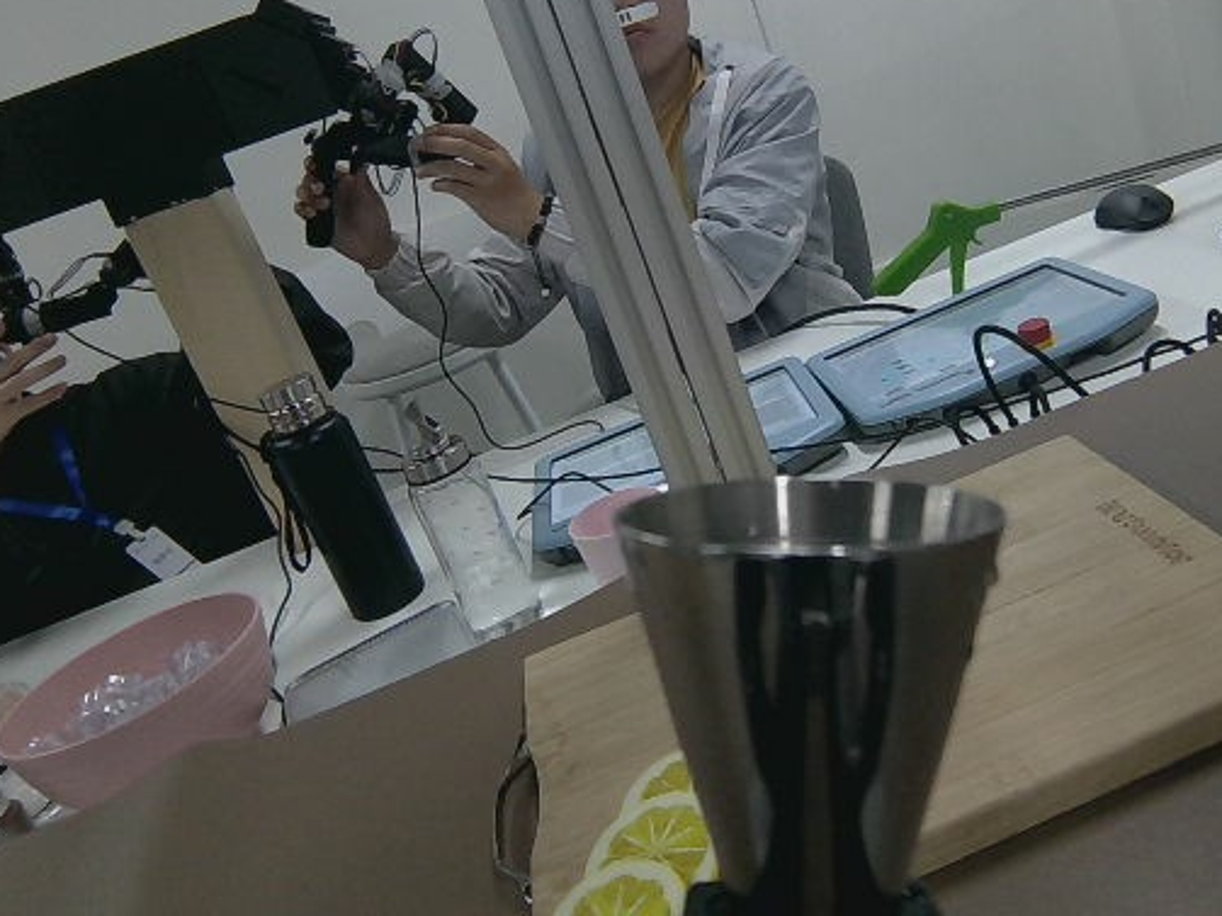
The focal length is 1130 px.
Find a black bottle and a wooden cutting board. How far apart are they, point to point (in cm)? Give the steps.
Black bottle: at (314, 453), depth ≈ 97.7 cm
Wooden cutting board: at (1140, 642), depth ≈ 45.9 cm
Gap across the image ≈ 52.5 cm
Depth gap = 97.7 − 45.9 = 51.8 cm
Straight-line distance = √(gap across the image² + depth gap²) = √(52.5² + 51.8²) = 73.8 cm
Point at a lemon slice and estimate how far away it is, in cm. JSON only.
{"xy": [615, 880], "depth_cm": 41.9}
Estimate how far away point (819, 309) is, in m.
1.473
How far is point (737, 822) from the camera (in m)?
0.131
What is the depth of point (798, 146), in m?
1.472
